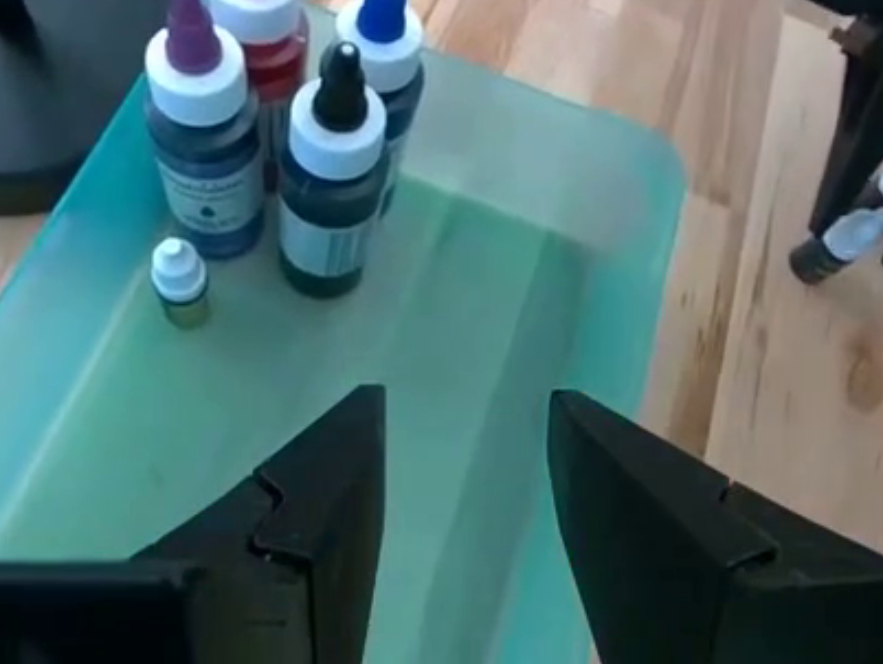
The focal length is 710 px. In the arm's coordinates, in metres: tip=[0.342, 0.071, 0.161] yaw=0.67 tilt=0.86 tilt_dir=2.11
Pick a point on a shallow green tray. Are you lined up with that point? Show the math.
Shallow green tray: pixel (99, 416)
Where the gripper would land, going straight down: (375, 573)
Error right in the picture ≈ -0.100 m
Error up in the picture ≈ 0.049 m
Picture right, in the arm's axes = (cos(yaw), sin(yaw)) = (cos(0.67), sin(0.67)) = (0.784, 0.621)
Picture up, in the arm's axes = (-sin(yaw), cos(yaw)) = (-0.621, 0.784)
Move = error right · picture right + error up · picture up = -0.100 · (0.784, 0.621) + 0.049 · (-0.621, 0.784) = (-0.109, -0.024) m
Goal = tip + move = (0.342, 0.071) + (-0.109, -0.024) = (0.233, 0.047) m
Distance to move = √((-0.109)² + (-0.024)²) = 0.112 m
Lined up (within 0.02 m)? 0.112 ≥ 0.02, so no
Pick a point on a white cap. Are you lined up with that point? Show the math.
White cap: pixel (179, 269)
Where the gripper would land, going straight down: (375, 573)
Error right in the picture ≈ -0.073 m
Error up in the picture ≈ 0.087 m
Picture right, in the arm's axes = (cos(yaw), sin(yaw)) = (cos(0.67), sin(0.67)) = (0.784, 0.621)
Picture up, in the arm's axes = (-sin(yaw), cos(yaw)) = (-0.621, 0.784)
Move = error right · picture right + error up · picture up = -0.073 · (0.784, 0.621) + 0.087 · (-0.621, 0.784) = (-0.111, 0.023) m
Goal = tip + move = (0.342, 0.071) + (-0.111, 0.023) = (0.231, 0.094) m
Distance to move = √((-0.111)² + 0.023²) = 0.113 m
Lined up (within 0.02 m)? 0.113 ≥ 0.02, so no
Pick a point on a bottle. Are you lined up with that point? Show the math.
Bottle: pixel (203, 108)
Where the gripper would land, going straight down: (375, 573)
Error right in the picture ≈ -0.063 m
Error up in the picture ≈ 0.110 m
Picture right, in the arm's axes = (cos(yaw), sin(yaw)) = (cos(0.67), sin(0.67)) = (0.784, 0.621)
Picture up, in the arm's axes = (-sin(yaw), cos(yaw)) = (-0.621, 0.784)
Move = error right · picture right + error up · picture up = -0.063 · (0.784, 0.621) + 0.110 · (-0.621, 0.784) = (-0.118, 0.047) m
Goal = tip + move = (0.342, 0.071) + (-0.118, 0.047) = (0.224, 0.118) m
Distance to move = √((-0.118)² + 0.047²) = 0.127 m
Lined up (within 0.02 m)? 0.127 ≥ 0.02, so no
